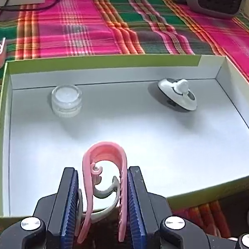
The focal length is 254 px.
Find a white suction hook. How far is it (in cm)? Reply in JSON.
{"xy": [177, 94], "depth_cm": 22.9}
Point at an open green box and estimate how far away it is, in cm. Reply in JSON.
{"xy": [101, 62], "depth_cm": 24.1}
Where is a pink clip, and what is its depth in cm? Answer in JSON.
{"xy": [106, 149], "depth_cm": 12.2}
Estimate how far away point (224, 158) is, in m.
0.21
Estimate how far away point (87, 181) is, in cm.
11.1
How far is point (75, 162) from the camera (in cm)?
19.4
